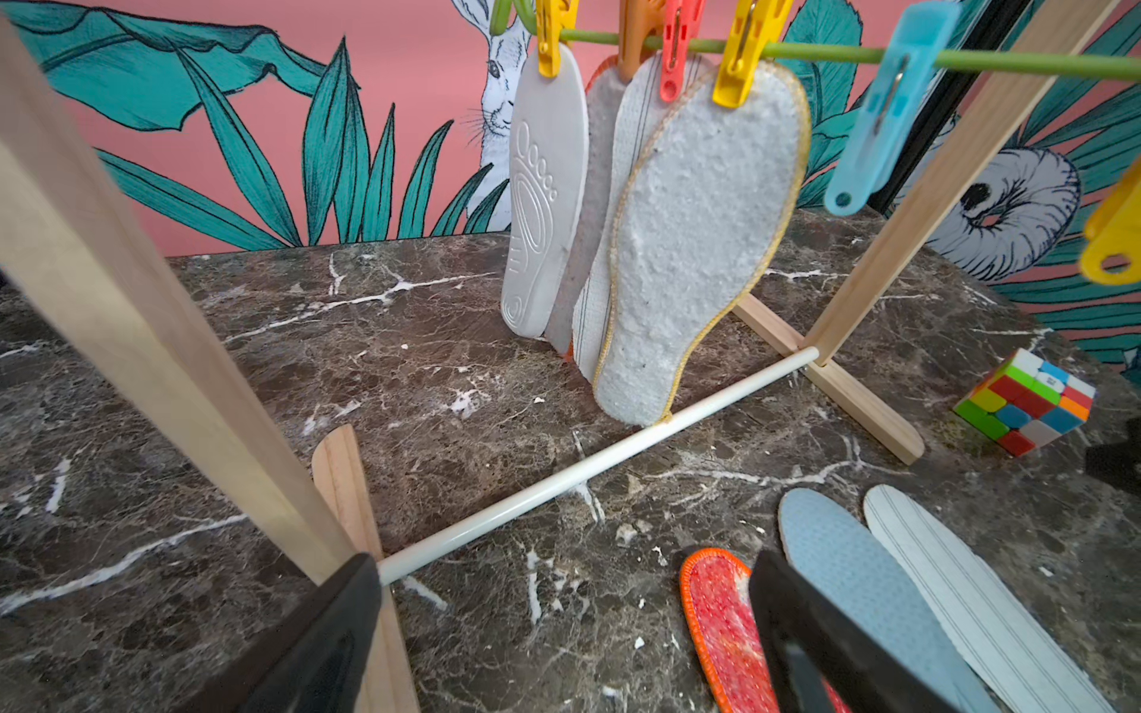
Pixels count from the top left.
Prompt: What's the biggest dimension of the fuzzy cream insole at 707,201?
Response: 22.8 cm

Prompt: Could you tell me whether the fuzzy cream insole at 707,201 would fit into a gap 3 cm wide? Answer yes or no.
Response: no

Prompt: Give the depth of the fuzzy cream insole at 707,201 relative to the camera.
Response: 18.6 cm

